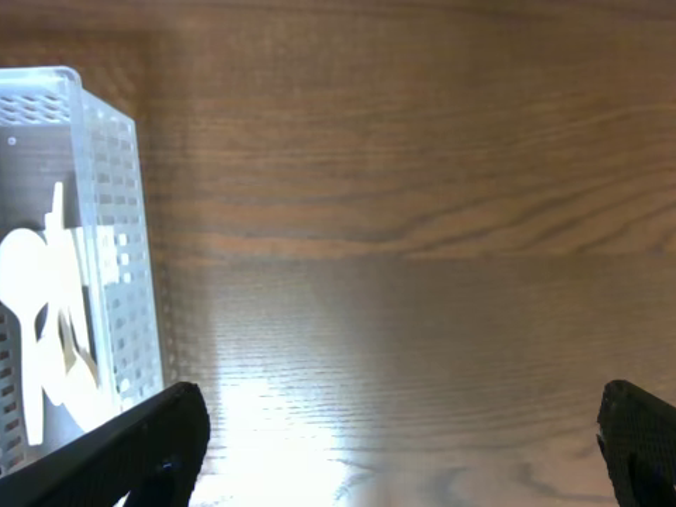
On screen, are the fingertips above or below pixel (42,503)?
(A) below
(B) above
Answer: (B)
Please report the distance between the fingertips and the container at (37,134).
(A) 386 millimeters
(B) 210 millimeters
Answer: (A)
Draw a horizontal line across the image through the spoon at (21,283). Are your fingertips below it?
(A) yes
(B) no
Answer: (A)
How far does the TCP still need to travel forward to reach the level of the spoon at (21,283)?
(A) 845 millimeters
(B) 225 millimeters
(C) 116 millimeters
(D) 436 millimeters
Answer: (B)
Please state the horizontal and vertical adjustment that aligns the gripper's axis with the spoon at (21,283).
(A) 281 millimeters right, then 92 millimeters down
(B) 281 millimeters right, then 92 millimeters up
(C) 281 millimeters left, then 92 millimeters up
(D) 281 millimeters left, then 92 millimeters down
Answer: (D)
